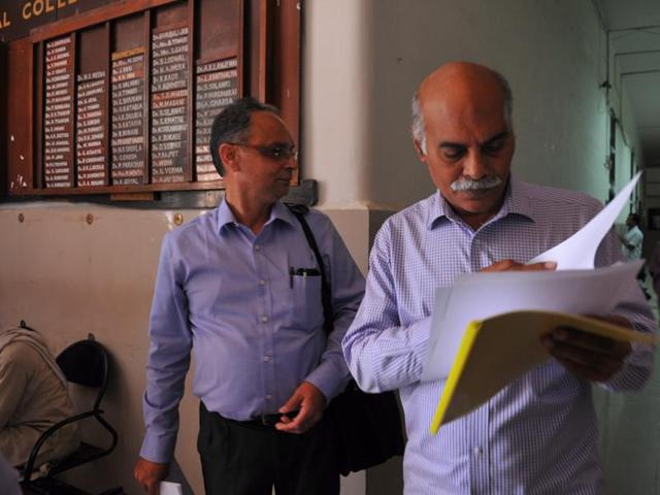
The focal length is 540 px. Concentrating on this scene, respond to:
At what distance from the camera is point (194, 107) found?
103 inches

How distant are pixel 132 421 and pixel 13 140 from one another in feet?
6.33

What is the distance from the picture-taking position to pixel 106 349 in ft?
9.98

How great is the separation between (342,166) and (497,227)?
3.98 feet

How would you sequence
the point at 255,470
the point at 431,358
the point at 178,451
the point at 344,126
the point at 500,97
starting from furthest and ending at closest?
the point at 178,451, the point at 344,126, the point at 255,470, the point at 500,97, the point at 431,358

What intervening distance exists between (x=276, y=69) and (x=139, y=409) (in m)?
1.94

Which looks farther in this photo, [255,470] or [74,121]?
[74,121]

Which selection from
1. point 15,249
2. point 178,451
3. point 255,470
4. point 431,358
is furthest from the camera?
point 15,249

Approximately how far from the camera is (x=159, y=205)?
2.78 m

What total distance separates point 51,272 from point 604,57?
778 cm

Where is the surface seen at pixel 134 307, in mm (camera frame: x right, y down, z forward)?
(-1038, 320, 2889)

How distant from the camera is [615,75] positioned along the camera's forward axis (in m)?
9.12

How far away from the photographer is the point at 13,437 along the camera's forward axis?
2.53 meters

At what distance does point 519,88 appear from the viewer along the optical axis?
150 inches

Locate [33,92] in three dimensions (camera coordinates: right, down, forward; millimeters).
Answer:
(-1803, -944, 3307)

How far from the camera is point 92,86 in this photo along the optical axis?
305 centimetres

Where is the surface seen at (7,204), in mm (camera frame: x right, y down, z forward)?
(-2109, -280, 3559)

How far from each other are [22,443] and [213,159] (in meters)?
1.70

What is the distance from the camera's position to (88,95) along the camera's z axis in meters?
3.07

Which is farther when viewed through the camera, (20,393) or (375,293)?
(20,393)

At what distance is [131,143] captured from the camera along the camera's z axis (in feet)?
9.46

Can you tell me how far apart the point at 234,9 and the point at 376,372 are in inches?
78.8

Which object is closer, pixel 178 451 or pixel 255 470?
pixel 255 470
